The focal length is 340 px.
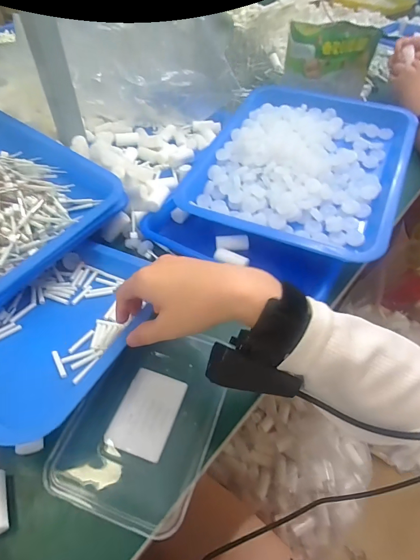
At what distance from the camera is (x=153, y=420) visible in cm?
29.8

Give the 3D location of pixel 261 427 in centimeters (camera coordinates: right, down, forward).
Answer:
(9.7, 28.0, 63.7)

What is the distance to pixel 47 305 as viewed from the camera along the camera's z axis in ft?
1.193

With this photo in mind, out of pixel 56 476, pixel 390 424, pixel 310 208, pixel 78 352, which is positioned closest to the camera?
pixel 390 424

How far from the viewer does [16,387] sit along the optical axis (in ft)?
0.954

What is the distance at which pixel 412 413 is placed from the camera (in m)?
0.235

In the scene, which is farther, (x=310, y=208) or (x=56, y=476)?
(x=310, y=208)

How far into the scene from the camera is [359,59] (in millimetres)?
577

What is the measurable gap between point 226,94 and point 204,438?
1.918 ft

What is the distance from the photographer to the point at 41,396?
0.285 m

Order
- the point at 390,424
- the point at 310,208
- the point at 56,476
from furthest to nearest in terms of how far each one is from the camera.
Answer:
1. the point at 310,208
2. the point at 56,476
3. the point at 390,424

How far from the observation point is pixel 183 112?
2.079 feet

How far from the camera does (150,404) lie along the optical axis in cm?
30.7

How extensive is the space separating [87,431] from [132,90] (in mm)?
552

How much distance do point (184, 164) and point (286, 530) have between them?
0.646 metres

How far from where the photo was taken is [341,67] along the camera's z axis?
1.904 feet

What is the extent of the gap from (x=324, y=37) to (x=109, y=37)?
0.343 meters

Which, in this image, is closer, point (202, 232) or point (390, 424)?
point (390, 424)

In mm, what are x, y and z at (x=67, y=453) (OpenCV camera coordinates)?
(-119, 146, 282)

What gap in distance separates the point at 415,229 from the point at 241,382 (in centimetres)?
87.5

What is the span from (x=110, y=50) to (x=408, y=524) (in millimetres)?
1082

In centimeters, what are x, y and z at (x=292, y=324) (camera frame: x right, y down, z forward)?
(5.7, 3.0, 23.1)

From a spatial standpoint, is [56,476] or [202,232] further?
[202,232]
